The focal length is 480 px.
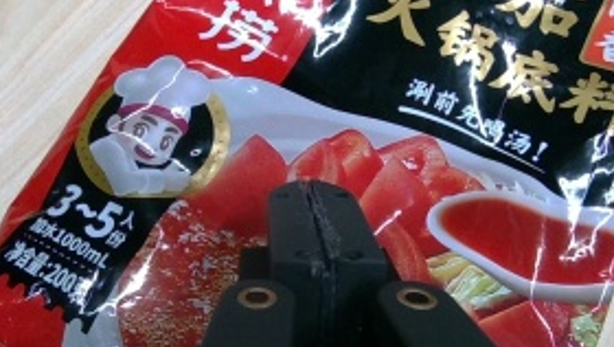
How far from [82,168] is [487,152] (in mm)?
107

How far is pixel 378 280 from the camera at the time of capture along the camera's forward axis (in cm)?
7.7

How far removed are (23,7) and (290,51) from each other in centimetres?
10.2

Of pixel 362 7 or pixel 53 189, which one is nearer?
pixel 53 189

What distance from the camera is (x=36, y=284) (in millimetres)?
108

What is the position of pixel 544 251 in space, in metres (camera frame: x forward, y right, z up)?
(0.124, 0.060, -0.020)

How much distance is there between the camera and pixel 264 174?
0.115m

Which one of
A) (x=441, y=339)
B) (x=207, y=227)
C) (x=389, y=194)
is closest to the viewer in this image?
(x=441, y=339)

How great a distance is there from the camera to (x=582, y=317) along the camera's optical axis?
119 millimetres

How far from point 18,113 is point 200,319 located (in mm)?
105

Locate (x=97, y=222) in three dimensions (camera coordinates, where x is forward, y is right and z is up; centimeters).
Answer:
(11.3, -5.2, -1.2)

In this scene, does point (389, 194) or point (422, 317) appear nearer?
point (422, 317)

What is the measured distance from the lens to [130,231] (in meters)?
0.113

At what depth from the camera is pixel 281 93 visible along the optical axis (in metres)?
0.131

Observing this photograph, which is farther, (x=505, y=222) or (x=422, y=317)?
(x=505, y=222)

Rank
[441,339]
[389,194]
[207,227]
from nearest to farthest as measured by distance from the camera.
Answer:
[441,339], [207,227], [389,194]

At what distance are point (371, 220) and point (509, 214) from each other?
0.133 ft

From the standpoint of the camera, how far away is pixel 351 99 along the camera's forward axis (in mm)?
134

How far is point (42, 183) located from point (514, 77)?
5.17 inches

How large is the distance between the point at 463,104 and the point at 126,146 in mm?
92

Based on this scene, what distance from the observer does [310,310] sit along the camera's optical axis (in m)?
0.076

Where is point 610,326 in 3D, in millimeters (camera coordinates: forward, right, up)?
(146, 89, -45)

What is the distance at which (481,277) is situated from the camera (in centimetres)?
12.2
